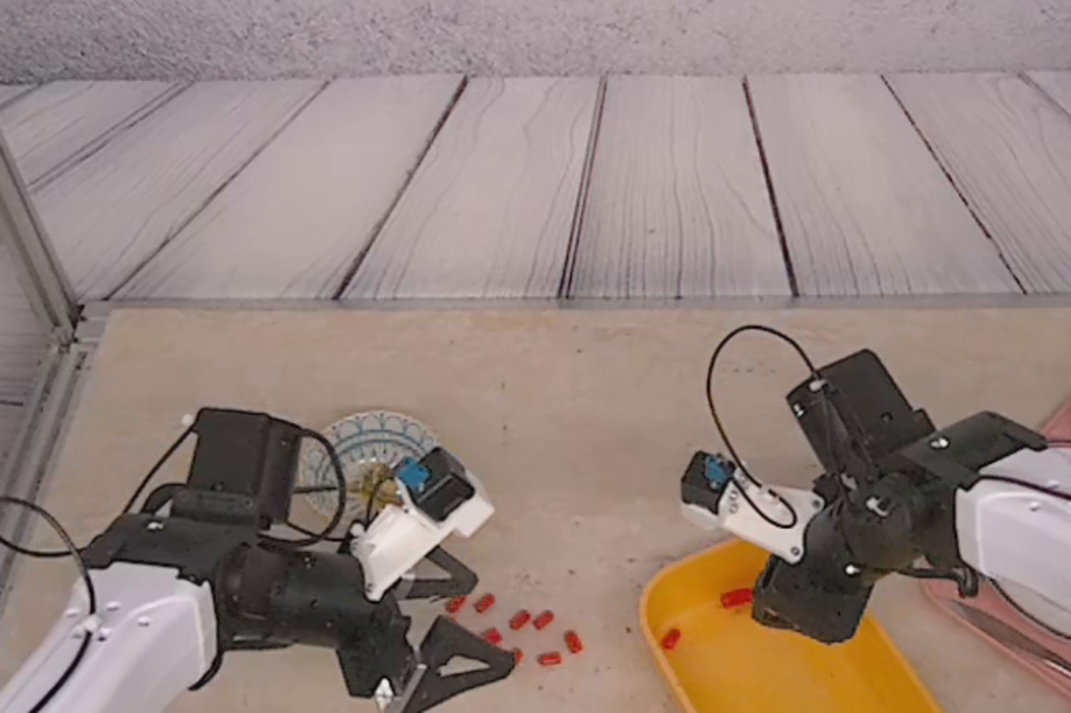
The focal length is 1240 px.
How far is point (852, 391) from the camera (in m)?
0.746
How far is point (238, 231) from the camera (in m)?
1.211
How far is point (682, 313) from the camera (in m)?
1.238
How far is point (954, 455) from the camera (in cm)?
67.9
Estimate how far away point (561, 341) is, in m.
1.216
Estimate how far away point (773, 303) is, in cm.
126.7
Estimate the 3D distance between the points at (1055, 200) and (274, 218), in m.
0.748
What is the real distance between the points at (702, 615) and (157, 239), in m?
0.644
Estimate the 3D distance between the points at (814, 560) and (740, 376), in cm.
39.2
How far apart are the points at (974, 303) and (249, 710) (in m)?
0.791
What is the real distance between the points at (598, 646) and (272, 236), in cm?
52.5
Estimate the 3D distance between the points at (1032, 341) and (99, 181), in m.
0.902
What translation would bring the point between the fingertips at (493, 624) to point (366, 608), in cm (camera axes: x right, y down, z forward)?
-7.0, -2.4, -7.6
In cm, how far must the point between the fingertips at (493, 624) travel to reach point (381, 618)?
10.7
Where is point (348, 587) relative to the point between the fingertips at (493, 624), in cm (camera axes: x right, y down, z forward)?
-8.1, -3.7, -7.8
